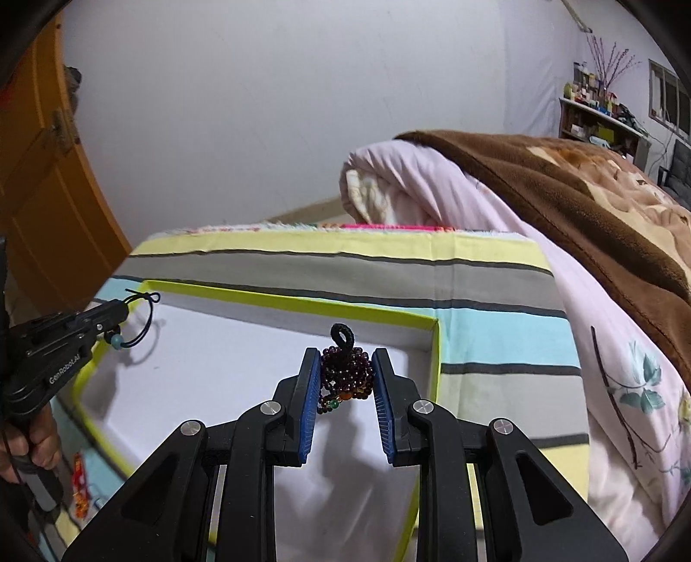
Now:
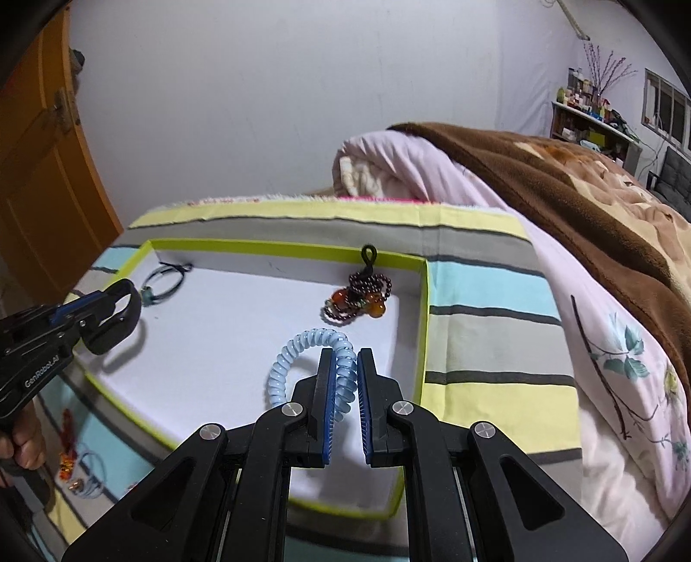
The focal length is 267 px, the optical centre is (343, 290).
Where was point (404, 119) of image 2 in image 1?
[411, 127]
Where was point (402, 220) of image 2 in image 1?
[413, 254]
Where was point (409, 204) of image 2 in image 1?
[421, 233]
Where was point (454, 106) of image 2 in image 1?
[461, 107]
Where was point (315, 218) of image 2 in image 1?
[318, 253]
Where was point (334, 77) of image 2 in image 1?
[338, 83]
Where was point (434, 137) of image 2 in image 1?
[444, 147]
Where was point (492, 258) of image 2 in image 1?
[510, 299]
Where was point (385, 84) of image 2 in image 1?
[390, 88]
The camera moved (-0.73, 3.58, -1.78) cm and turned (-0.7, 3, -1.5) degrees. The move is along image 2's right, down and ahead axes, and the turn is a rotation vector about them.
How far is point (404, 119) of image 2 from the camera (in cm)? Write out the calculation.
Match in image 1: (411, 127)
Lens distortion: too large to triangulate
Depth by eye ≈ 109.4 cm
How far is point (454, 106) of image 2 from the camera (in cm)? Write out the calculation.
Match in image 1: (461, 107)
Lens distortion: too large to triangulate
Depth by eye ≈ 108.5 cm
